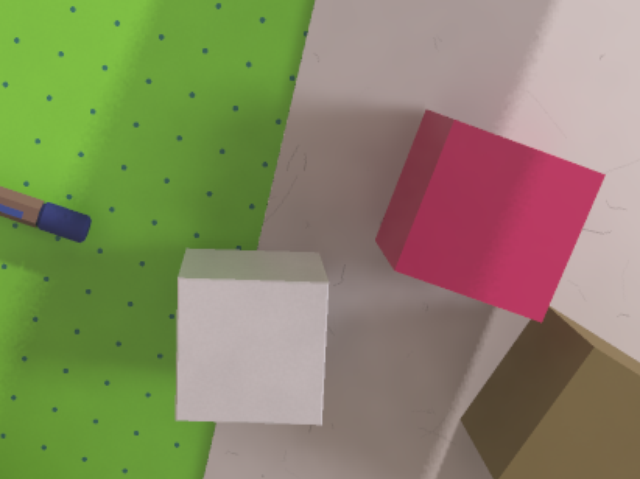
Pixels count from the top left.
[INFO] depth of the spot at 404,25: 27 centimetres
[INFO] closer to camera (the spot at 380,448 vs the block near 486,215): the block near 486,215
[INFO] depth at the spot at 39,243: 27 centimetres
[INFO] the spot at 142,319 depth value: 28 centimetres
[INFO] camera range to the cube near 251,336: 24 centimetres
[INFO] depth at the spot at 312,28: 26 centimetres
